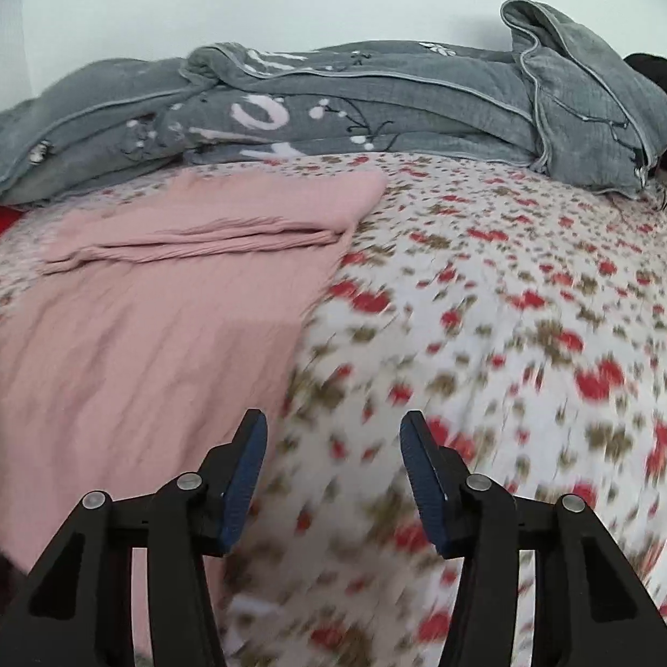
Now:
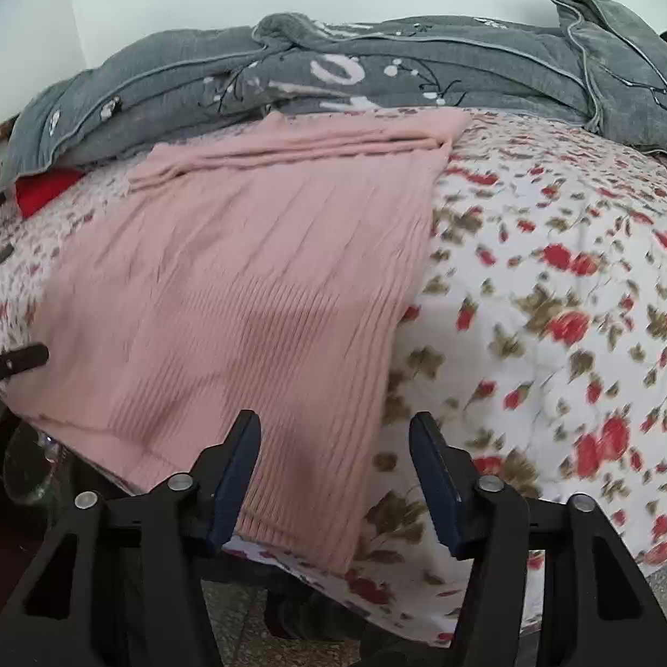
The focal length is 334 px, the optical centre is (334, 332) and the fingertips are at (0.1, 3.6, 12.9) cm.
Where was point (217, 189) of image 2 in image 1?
[112, 290]
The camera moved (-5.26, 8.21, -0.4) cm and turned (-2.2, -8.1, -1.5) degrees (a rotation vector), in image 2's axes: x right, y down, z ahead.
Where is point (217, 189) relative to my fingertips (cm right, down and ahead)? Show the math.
Same point in image 1: (112, 290)
Lens distortion: too large to triangulate
Depth ≈ 25.8 cm
Right of the camera ≈ -10.2 cm
Down from the camera ≈ -12.5 cm
From the fingertips = (right, down, depth) - fingertips = (-10.2, -12.5, 25.8) - (0.1, 3.6, 12.9) = (-10.3, -16.1, 12.9) cm
If I closed now, would that point be between the fingertips? no
